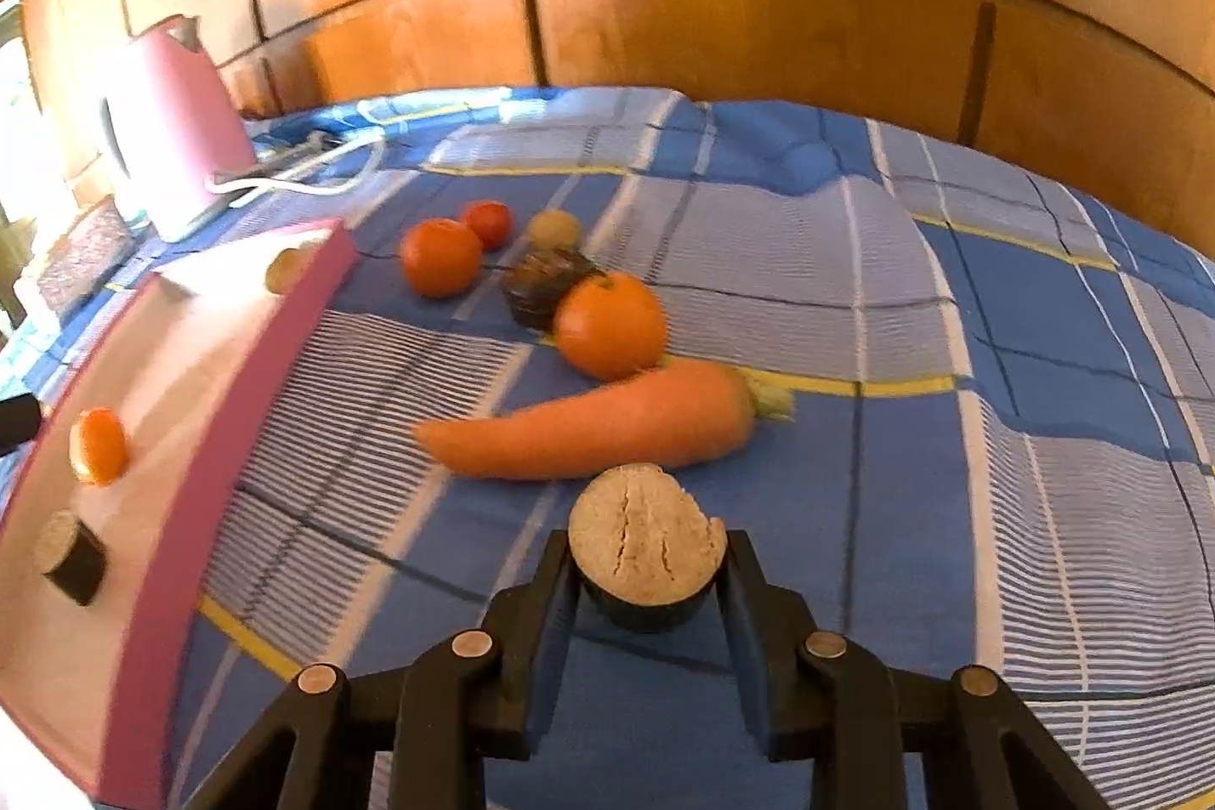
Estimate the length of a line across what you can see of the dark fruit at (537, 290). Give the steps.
Actual span ≈ 4.0 cm
Endpoints: (513, 319), (573, 249)
Span in pixels = √((573 - 513)² + (319 - 249)²) = 92 px
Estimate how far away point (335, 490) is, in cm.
15.9
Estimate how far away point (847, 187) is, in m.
0.261
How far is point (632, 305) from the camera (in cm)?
17.8
